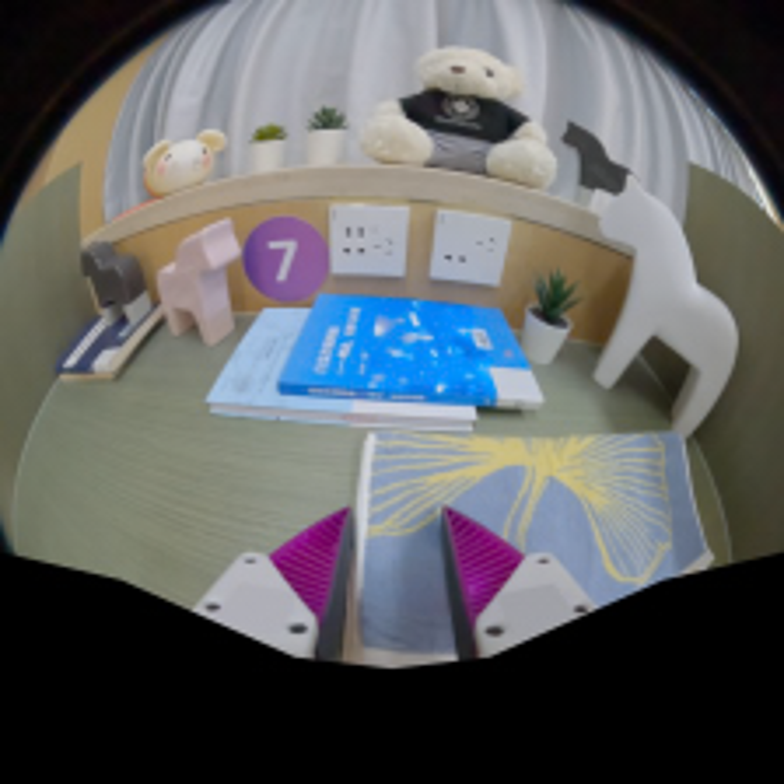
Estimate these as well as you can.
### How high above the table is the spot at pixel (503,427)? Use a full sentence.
Measured up from the table, the spot at pixel (503,427) is at 0.0 cm.

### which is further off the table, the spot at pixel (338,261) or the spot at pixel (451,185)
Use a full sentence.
Of the spot at pixel (338,261) and the spot at pixel (451,185), the spot at pixel (451,185) is higher.

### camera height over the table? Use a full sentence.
The lens's height over the table is 20.0 cm.

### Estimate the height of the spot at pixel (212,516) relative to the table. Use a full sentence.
Relative to the table, the height of the spot at pixel (212,516) is 0.0 cm.

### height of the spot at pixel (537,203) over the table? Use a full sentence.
Relative to the table, the height of the spot at pixel (537,203) is 18.2 cm.

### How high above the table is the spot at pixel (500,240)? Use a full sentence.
The spot at pixel (500,240) is 12.6 cm above the table.

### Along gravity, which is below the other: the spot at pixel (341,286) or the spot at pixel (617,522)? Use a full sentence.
The one that's lower is the spot at pixel (617,522).

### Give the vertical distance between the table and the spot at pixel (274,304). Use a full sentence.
Measured up from the table, the spot at pixel (274,304) is at 1.5 cm.

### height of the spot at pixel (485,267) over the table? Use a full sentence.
Measured up from the table, the spot at pixel (485,267) is at 8.8 cm.

